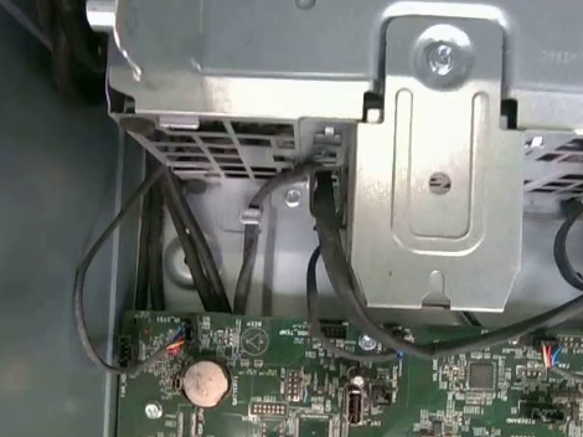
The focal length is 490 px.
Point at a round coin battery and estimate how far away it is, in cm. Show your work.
Pixel: (205, 381)
Edges: (181, 383), (230, 383)
Apparent size = 230 − 181 = 49 px
Real size ≈ 2.1 cm
Distance = focal length × real size / apparent size = 490 × 2.1 / 49 = 21.0 cm
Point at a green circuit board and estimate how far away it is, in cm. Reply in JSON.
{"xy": [504, 401], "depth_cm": 21.9}
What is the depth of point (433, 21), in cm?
14.1
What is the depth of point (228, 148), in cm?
17.9
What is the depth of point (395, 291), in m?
0.139
